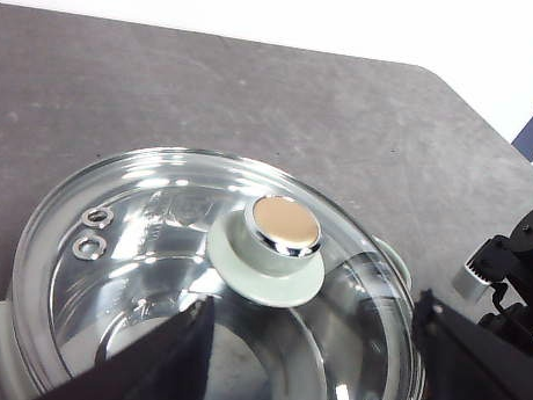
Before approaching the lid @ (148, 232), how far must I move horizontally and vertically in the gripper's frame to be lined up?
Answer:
left: 0.112 m, then down: 0.070 m
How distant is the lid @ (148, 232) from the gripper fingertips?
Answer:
0.250 m
